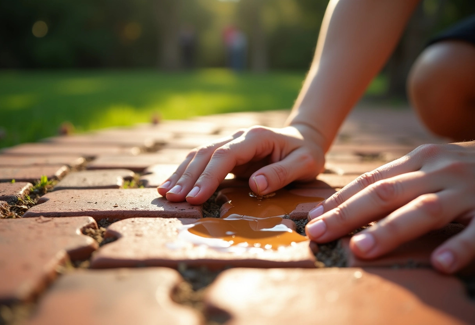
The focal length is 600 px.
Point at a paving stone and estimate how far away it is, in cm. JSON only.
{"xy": [182, 250], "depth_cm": 50.0}
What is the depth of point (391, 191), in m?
0.52
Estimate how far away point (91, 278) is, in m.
0.46
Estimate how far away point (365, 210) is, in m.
0.52
